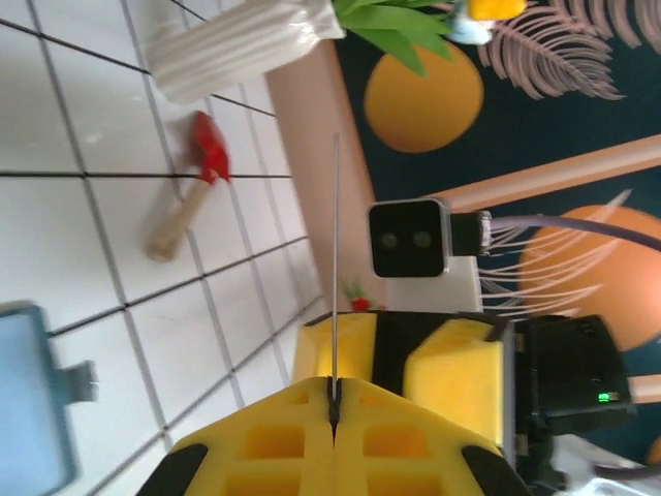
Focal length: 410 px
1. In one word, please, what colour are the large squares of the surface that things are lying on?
White
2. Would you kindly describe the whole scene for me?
A yellow and black gripper reaches over a white surface marked with dark grid lines, where a red-headed item with a wooden handle and a light blue object are lying. Near the top are a whitish wrapped or ribbed object and some green leaves. Behind them is a dark teal backdrop decorated with orange circles and pale leaf shapes.
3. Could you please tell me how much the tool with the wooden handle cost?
I'm sorry, but I can't tell its price from the photo.
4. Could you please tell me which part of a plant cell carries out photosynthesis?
The chloroplast
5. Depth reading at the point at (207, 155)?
15.9 inches.
